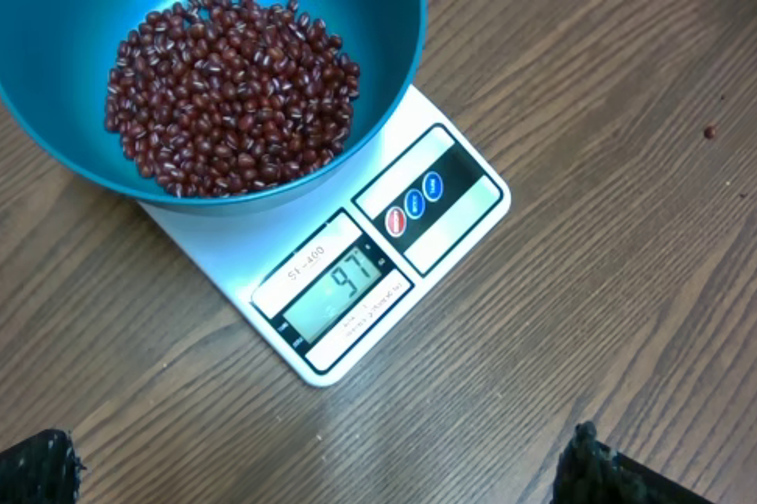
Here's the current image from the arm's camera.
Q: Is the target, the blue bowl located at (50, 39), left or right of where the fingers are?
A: Left, judging by the image.
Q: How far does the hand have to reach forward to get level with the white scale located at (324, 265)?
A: 164 mm along the approach axis.
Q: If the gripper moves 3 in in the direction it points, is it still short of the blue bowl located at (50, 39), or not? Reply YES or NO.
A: YES
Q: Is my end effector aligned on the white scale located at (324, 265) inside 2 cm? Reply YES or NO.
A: NO
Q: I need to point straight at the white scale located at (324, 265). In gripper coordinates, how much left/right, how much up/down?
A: Move the gripper 1 mm to the right and 34 mm down.
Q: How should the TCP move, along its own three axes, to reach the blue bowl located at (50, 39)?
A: In the end effector's own frame, reaching the blue bowl located at (50, 39) takes a move of 116 mm to the left, 71 mm up and 166 mm forward.
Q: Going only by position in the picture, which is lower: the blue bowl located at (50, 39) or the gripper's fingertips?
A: In the picture, the gripper's fingertips appear lower than the blue bowl located at (50, 39).
